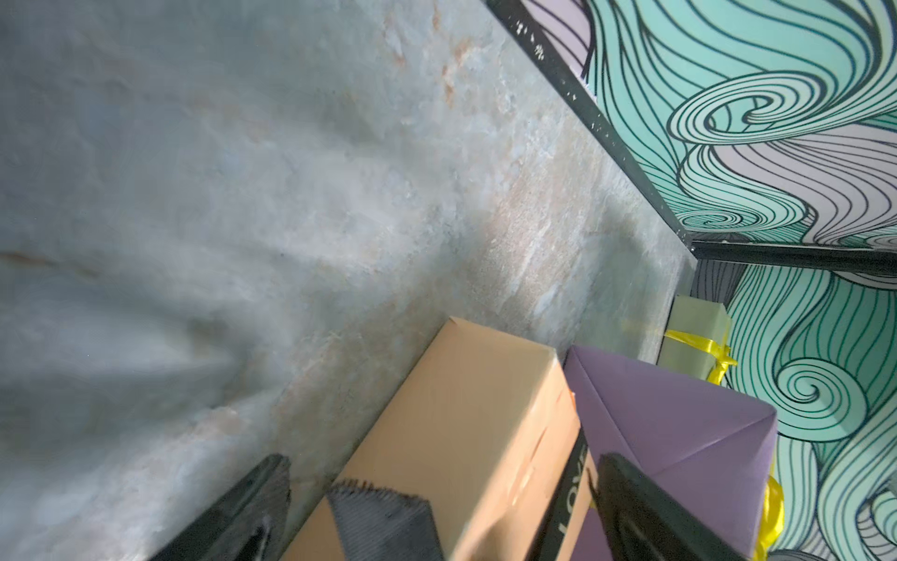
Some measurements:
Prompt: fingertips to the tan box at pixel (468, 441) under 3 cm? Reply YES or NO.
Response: YES.

